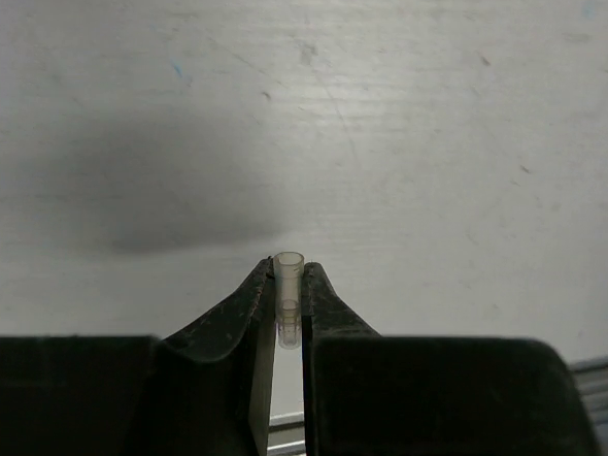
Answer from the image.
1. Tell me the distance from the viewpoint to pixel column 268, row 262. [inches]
5.6
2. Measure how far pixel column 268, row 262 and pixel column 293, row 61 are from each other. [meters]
0.068
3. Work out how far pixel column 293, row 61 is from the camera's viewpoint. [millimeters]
132
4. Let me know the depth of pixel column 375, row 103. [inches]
5.7
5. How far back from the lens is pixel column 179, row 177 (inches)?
5.7
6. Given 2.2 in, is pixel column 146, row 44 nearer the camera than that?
Nope
